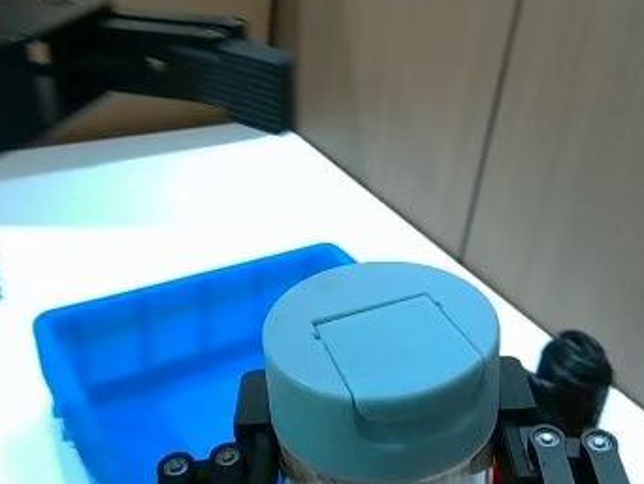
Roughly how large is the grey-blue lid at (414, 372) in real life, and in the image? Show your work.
Real span ≈ 4.2 cm
Edges: (266, 372), (498, 372)
Apparent span = 498 - 266 = 232 px
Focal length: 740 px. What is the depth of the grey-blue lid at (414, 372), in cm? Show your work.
Distance from the camera = focal length * real span / apparent span = 740 * 4.2 / 232 = 13.4 cm
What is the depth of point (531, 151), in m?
0.65
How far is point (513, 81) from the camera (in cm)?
65.3
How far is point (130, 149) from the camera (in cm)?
86.2
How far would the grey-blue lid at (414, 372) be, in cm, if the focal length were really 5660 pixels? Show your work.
Distance from the camera = focal length * real span / apparent span = 5660 * 4.2 / 232 = 102.5 cm
